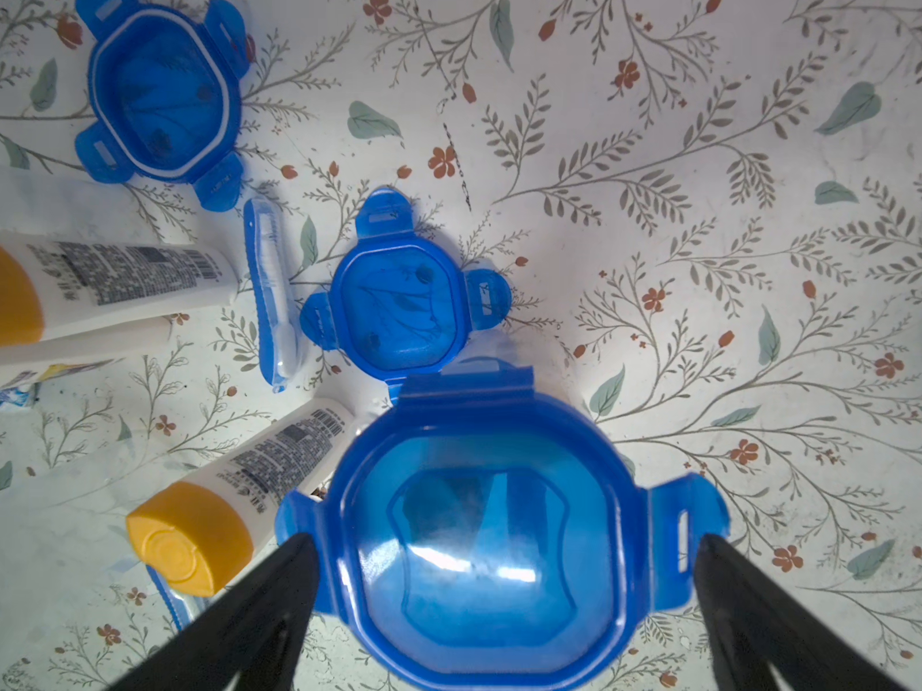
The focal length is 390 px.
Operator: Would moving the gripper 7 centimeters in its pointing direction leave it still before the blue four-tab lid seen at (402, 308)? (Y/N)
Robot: Y
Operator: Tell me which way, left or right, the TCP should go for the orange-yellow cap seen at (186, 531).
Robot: That's left.
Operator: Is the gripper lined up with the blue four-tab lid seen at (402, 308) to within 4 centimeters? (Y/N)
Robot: N
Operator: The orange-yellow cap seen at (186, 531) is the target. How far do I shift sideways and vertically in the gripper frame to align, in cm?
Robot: You'd move 11.7 centimeters left and 3.3 centimeters down.
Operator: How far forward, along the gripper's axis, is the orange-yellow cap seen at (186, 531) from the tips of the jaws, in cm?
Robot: That'd be 3.3 centimeters.
